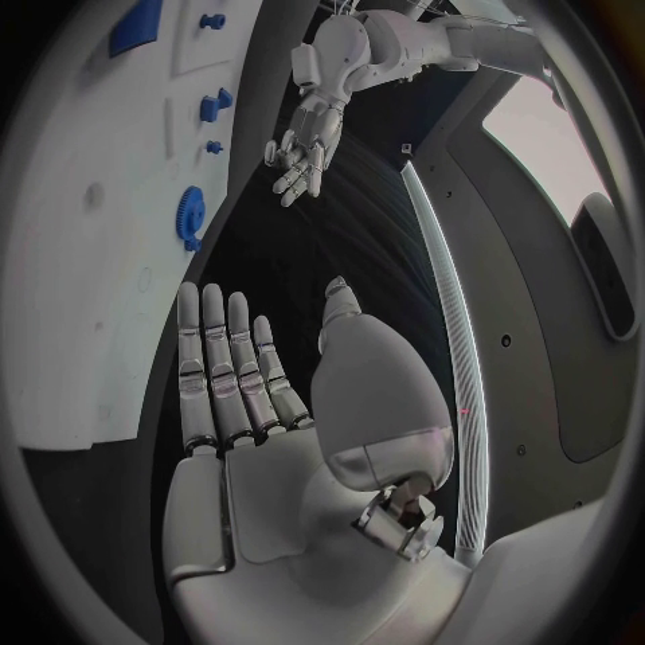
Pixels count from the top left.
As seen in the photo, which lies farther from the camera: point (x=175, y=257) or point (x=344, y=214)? Point (x=344, y=214).
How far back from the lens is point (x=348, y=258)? 94.7 centimeters.
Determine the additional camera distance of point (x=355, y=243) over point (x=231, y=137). 79.0 centimeters.
